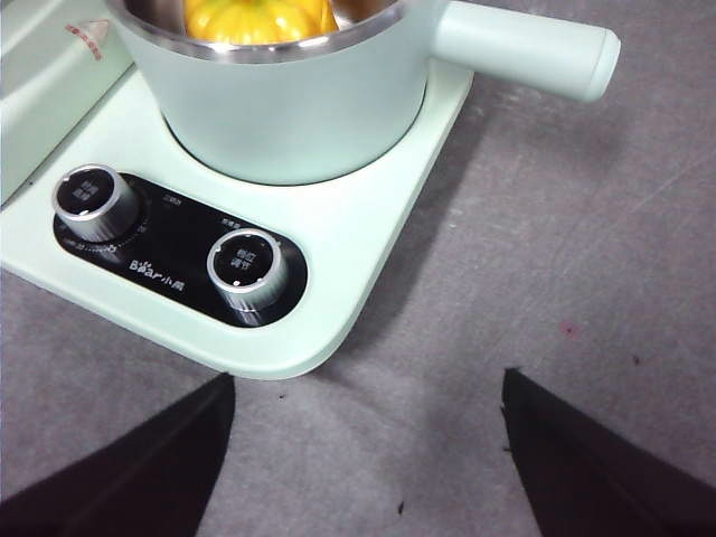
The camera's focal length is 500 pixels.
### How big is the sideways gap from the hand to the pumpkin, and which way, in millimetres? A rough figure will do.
left 53

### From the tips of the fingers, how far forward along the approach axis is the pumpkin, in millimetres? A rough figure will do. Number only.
174

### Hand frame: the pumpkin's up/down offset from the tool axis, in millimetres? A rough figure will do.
up 96

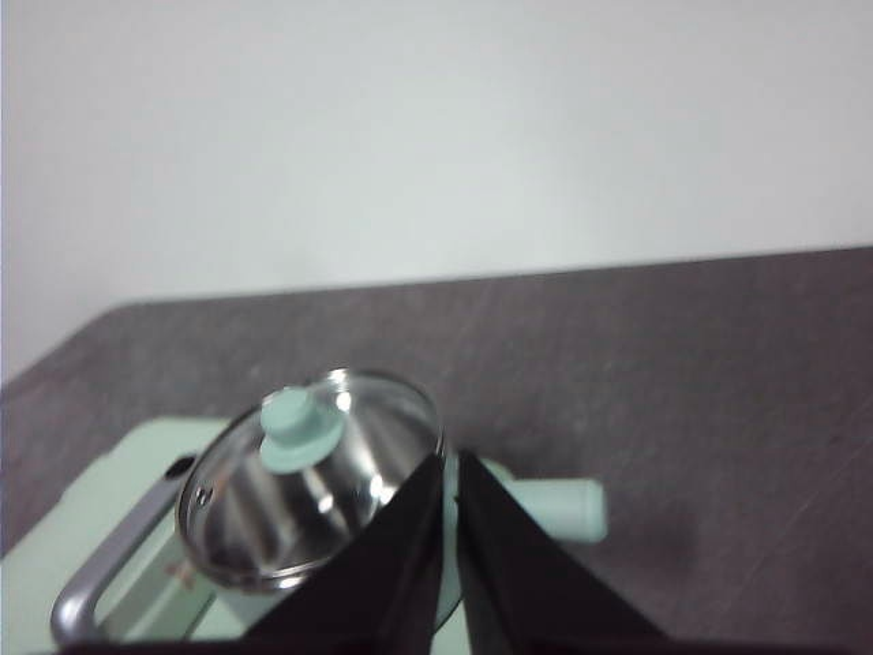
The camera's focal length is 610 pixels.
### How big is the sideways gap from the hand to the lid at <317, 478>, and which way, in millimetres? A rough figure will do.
left 71

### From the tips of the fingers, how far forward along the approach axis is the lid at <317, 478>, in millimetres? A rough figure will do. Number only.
177

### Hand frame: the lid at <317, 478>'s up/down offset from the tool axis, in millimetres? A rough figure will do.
down 126

